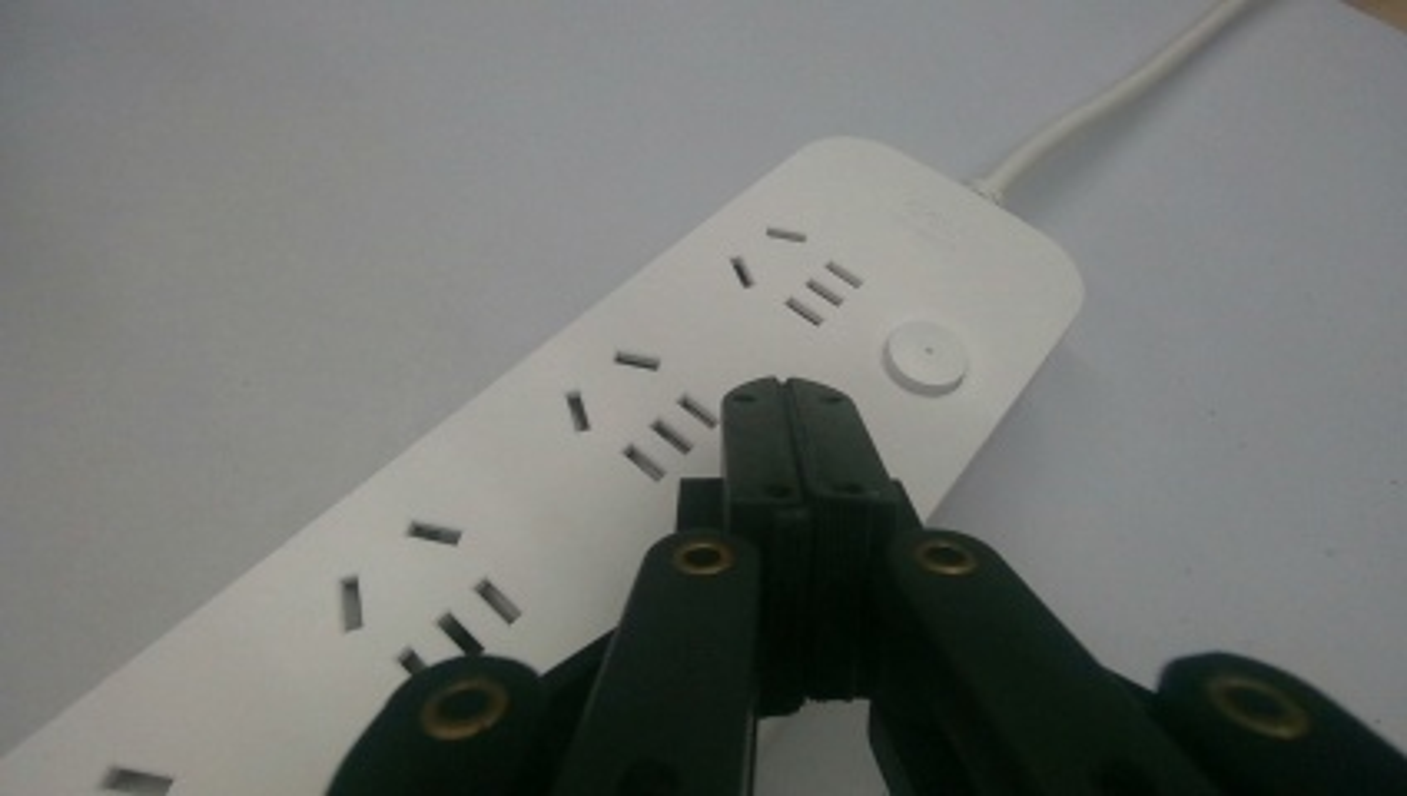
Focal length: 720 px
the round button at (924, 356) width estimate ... 14 millimeters
